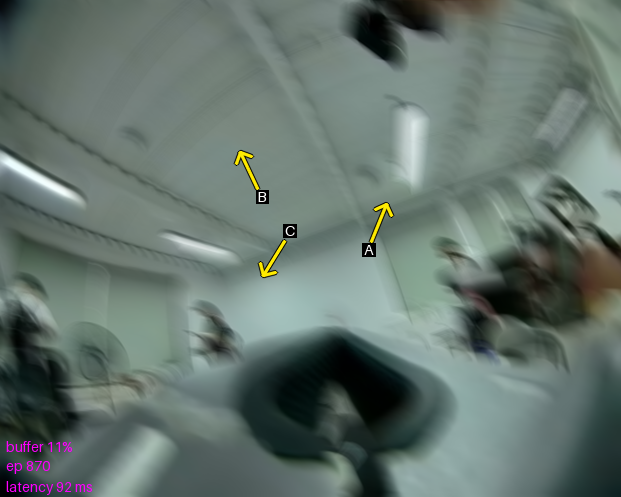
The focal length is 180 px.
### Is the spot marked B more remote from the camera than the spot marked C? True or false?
False.

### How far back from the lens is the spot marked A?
Around 2.87 meters.

